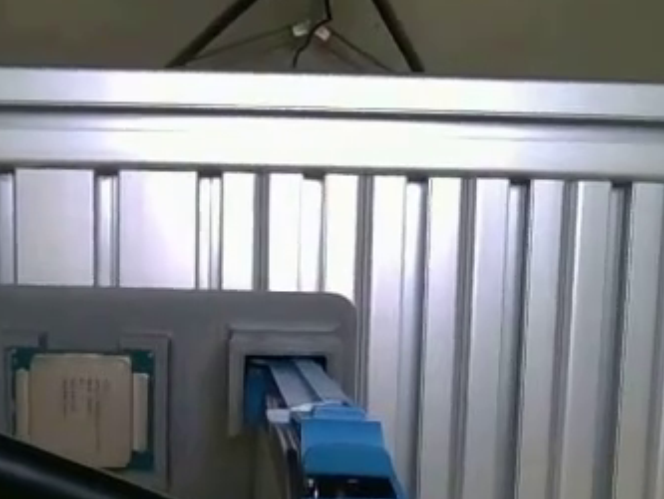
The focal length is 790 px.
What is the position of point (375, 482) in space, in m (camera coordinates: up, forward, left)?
(-0.045, 0.148, -0.008)

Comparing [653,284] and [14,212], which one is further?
[653,284]

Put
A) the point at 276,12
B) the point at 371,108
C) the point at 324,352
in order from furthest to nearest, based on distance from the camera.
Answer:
the point at 276,12
the point at 371,108
the point at 324,352

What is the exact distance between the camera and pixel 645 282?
320 mm

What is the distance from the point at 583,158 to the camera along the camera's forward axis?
319 millimetres

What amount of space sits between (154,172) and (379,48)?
2.634 feet

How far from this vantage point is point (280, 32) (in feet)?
3.470

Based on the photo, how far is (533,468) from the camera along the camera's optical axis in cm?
31.3

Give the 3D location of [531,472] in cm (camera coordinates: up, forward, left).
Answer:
(-8.9, 31.3, -8.0)

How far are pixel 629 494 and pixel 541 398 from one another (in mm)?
54

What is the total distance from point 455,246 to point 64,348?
0.154m

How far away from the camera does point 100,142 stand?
29.9 centimetres

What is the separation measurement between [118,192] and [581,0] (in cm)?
106.5

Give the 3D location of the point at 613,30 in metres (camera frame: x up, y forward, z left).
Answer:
(0.311, 1.213, -0.404)

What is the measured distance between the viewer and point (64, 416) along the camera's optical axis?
0.887 feet

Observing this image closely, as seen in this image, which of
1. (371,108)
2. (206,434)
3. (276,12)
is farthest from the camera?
(276,12)

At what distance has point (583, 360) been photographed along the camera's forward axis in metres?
0.316

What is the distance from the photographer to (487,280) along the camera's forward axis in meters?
0.313

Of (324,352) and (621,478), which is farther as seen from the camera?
(621,478)

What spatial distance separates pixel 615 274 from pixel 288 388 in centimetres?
16.5

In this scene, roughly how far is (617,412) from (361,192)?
13.5 cm

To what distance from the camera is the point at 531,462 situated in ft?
1.027

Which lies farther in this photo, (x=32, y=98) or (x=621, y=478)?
(x=621, y=478)
